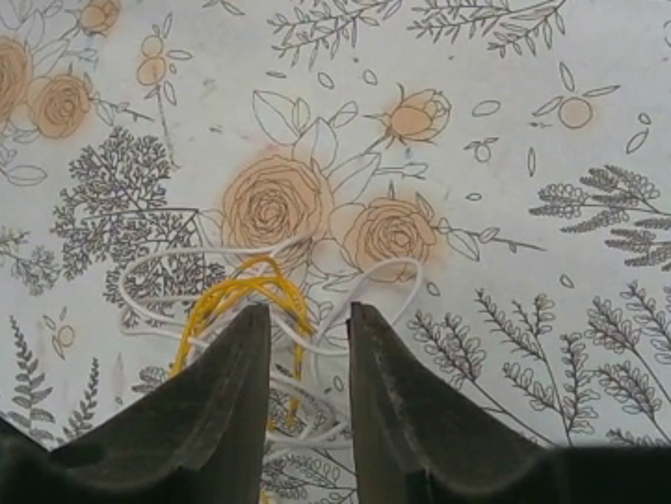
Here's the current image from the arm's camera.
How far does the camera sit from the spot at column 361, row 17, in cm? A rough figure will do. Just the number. 24
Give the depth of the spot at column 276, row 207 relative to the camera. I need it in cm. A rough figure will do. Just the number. 24
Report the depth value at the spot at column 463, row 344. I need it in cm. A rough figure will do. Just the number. 21
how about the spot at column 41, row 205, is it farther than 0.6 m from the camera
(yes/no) No.
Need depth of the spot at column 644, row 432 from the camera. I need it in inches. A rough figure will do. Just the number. 8
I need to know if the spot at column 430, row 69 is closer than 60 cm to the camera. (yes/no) Yes.
